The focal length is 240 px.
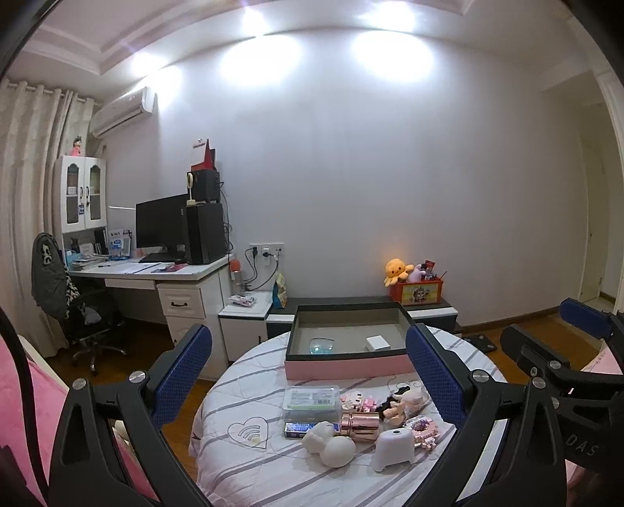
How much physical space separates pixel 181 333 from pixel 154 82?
7.158 ft

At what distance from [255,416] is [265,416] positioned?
0.015 metres

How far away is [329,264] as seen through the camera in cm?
158.9

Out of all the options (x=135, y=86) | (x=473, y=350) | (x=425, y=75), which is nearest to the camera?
(x=473, y=350)

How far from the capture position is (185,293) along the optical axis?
1.142 meters

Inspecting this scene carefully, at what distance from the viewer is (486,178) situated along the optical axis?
1369 millimetres

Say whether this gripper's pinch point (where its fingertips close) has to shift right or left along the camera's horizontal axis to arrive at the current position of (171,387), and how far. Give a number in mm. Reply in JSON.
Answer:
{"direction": "left", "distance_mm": 48}

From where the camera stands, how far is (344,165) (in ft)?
4.805

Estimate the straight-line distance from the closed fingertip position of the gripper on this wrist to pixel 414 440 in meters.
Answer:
0.262

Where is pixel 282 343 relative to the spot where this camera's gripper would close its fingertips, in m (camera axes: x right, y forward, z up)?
(-0.054, 0.398, -0.165)

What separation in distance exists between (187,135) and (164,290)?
1.182 meters

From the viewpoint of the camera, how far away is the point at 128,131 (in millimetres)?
1548

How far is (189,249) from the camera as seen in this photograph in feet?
4.288

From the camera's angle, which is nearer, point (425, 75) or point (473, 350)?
point (473, 350)

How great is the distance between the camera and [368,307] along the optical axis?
23.69 inches

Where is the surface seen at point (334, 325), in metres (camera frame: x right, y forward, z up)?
(0.073, 0.599, -0.177)

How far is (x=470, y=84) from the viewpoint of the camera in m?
1.233

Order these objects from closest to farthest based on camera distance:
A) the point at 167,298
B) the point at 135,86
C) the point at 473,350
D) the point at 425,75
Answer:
the point at 473,350 < the point at 167,298 < the point at 425,75 < the point at 135,86

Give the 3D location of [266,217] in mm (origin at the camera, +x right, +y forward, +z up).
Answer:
(-263, 1568, 263)

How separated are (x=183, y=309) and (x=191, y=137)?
1264mm

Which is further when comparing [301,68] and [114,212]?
[114,212]

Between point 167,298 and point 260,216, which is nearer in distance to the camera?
point 167,298

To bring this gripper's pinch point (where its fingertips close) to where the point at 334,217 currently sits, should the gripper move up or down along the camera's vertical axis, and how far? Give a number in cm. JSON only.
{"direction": "up", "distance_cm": 28.7}

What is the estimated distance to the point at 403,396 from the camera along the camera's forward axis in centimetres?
29.9

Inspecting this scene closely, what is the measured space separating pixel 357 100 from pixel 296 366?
5.389 ft

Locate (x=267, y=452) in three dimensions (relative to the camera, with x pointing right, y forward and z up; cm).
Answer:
(-5.1, 23.6, -25.8)

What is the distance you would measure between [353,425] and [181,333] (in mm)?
1252
